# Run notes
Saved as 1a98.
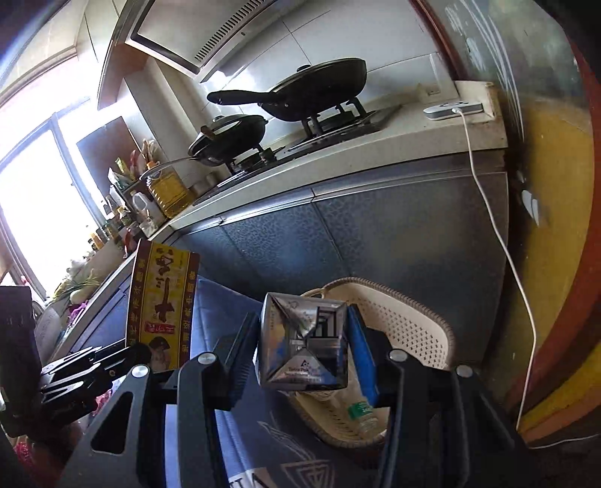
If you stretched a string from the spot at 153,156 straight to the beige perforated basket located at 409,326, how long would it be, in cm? 147.8 centimetres
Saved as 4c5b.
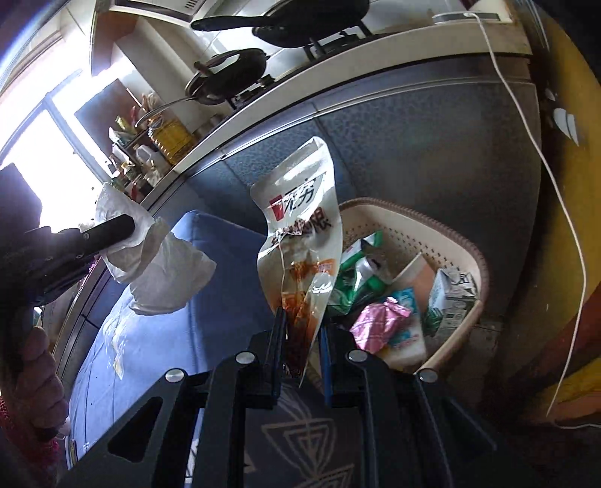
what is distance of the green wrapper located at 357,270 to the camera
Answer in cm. 30.9 centimetres
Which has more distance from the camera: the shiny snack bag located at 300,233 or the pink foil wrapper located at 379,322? The pink foil wrapper
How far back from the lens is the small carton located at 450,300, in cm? 19.7 centimetres
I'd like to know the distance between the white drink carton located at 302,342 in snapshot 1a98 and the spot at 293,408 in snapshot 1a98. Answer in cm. 26.1 centimetres
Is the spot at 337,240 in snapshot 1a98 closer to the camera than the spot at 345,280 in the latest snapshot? No
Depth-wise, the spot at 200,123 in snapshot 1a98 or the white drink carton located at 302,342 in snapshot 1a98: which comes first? The white drink carton located at 302,342 in snapshot 1a98
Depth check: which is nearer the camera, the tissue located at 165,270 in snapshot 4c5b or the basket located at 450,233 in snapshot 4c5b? The tissue
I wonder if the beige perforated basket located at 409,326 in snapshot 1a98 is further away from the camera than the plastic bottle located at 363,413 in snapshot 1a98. Yes
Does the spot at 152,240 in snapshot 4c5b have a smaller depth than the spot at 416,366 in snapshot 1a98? No
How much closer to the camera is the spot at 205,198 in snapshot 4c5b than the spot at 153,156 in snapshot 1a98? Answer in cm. 14.1 centimetres
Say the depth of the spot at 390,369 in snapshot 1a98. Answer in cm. 7.2 centimetres
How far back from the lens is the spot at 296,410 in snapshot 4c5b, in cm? 17.7 centimetres
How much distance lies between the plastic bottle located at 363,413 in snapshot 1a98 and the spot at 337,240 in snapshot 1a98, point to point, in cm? 34.4 centimetres
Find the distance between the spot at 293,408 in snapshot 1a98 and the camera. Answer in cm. 28.7 centimetres
